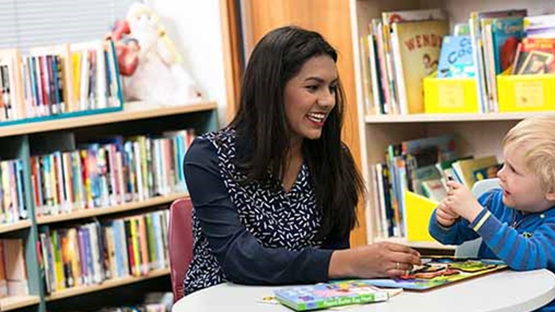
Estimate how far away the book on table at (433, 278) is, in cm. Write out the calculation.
Endpoints: (359, 280), (507, 265)
True size ≈ 27.9 cm
Size in the image = √((507 − 359)² + (280 − 265)²) = 149 px
Focal length ≈ 1140 px
Depth = focal length × true size ÷ size in the image = 1140 × 27.9 ÷ 149 = 213.5 cm
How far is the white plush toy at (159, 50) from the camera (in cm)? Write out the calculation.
Endpoints: (147, 5), (147, 102)
True size ≈ 35.9 cm
Size in the image = 102 − 5 = 97 px
Depth = focal length × true size ÷ size in the image = 1140 × 35.9 ÷ 97 = 421.9 cm
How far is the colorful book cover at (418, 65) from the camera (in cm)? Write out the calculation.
Endpoints: (414, 20), (421, 113)
True size ≈ 29.7 cm
Size in the image = √((421 − 414)² + (113 − 20)²) = 93 px
Depth = focal length × true size ÷ size in the image = 1140 × 29.7 ÷ 93 = 364.1 cm
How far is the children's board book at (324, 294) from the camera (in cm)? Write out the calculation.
Endpoints: (277, 301), (384, 289)
True size ≈ 18.8 cm
Size in the image = √((384 − 277)² + (301 − 289)²) = 108 px
Depth = focal length × true size ÷ size in the image = 1140 × 18.8 ÷ 108 = 198.4 cm
